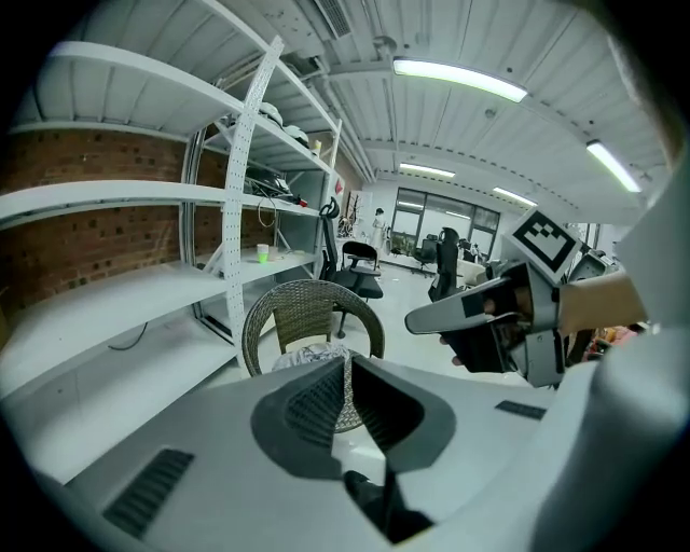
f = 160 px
Q: Can you tell how far the spot at (289, 206) is from the camera?
A: 101 cm.
Q: Depth of the spot at (484, 254) from the viewer?
A: 436 cm.
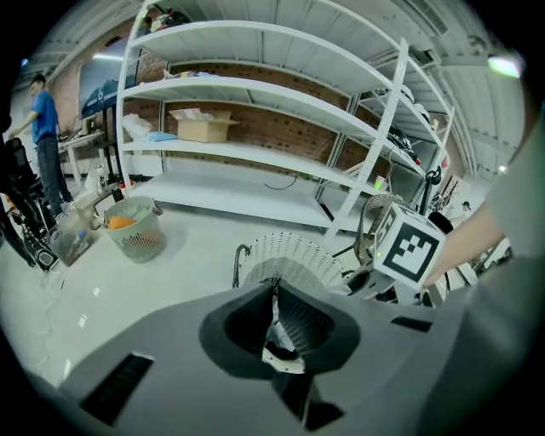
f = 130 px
Q: Can you tell how far the spot at (202, 149) is from the camera?
A: 71 cm.
Q: Depth of the spot at (335, 163) from the viewer?
A: 136 cm.
